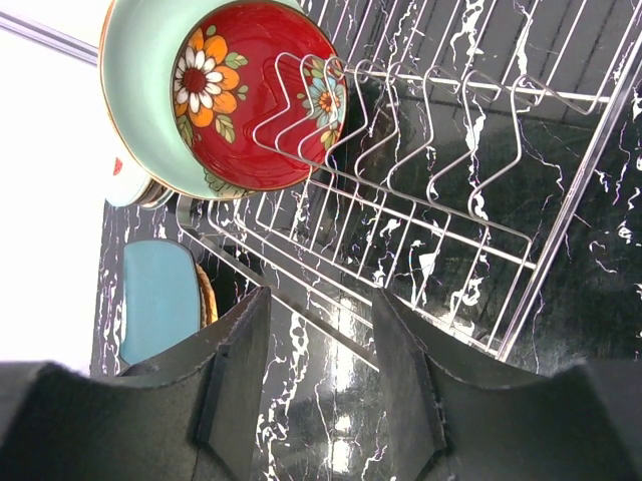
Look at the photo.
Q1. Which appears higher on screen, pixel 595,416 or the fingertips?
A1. the fingertips

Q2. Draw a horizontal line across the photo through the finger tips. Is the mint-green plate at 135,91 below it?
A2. no

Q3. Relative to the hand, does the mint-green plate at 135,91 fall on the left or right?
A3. left

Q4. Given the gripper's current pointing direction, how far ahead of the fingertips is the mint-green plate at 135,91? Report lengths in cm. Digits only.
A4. 20.2

